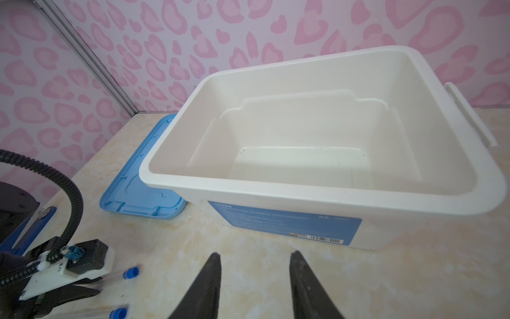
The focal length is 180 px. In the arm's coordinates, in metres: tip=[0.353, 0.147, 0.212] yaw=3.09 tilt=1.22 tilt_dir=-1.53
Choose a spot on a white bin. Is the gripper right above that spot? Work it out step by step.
White bin: at (333, 148)
Going straight down, the gripper lands at: (291, 305)
Error right in the image: about 0.127 m
Error up in the image: about 0.239 m
Image right, in the arm's axes = (cos(yaw), sin(yaw)) = (cos(3.09), sin(3.09)) = (-0.999, 0.052)
Image up, in the arm's axes = (-sin(yaw), cos(yaw)) = (-0.052, -0.999)
Move = error right * image right + error up * image up = 0.127 * (-0.999, 0.052) + 0.239 * (-0.052, -0.999) = (-0.139, -0.232) m
New position = tip + move = (0.353, 0.147) + (-0.139, -0.232) = (0.214, -0.085) m
Length of the move = sqrt((-0.139)^2 + (-0.232)^2) = 0.270 m
Lined up (within 0.02 m)? 0.270 >= 0.02, so no
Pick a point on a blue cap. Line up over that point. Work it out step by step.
Blue cap: at (130, 274)
Going straight down, the gripper lands at: (291, 305)
Error right in the image: about -0.269 m
Error up in the image: about 0.048 m
Image right, in the arm's axes = (cos(yaw), sin(yaw)) = (cos(3.09), sin(3.09)) = (-0.999, 0.052)
Image up, in the arm's axes = (-sin(yaw), cos(yaw)) = (-0.052, -0.999)
Move = error right * image right + error up * image up = -0.269 * (-0.999, 0.052) + 0.048 * (-0.052, -0.999) = (0.266, -0.062) m
New position = tip + move = (0.353, 0.147) + (0.266, -0.062) = (0.619, 0.085) m
Length of the move = sqrt(0.266^2 + (-0.062)^2) = 0.273 m
Already lined up (within 0.02 m)? 0.273 >= 0.02, so no
